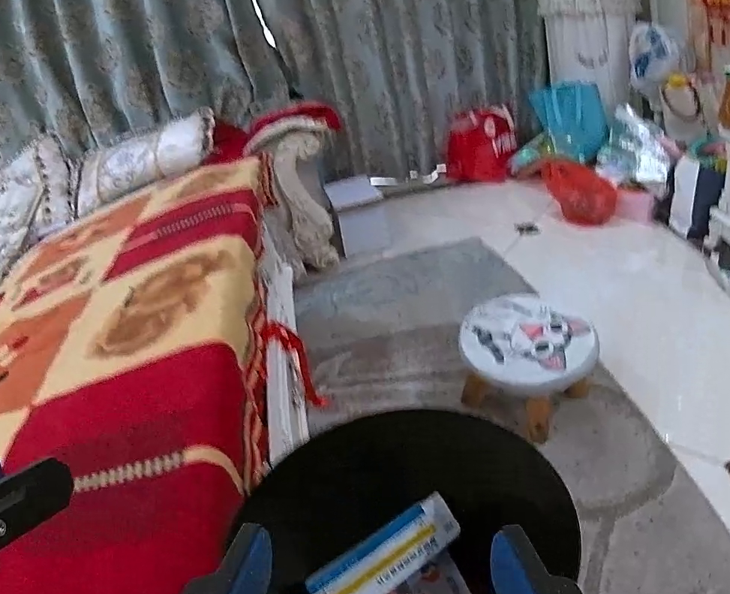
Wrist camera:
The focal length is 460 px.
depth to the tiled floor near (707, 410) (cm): 78.9
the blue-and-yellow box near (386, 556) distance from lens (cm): 30.7
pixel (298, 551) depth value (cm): 29.1
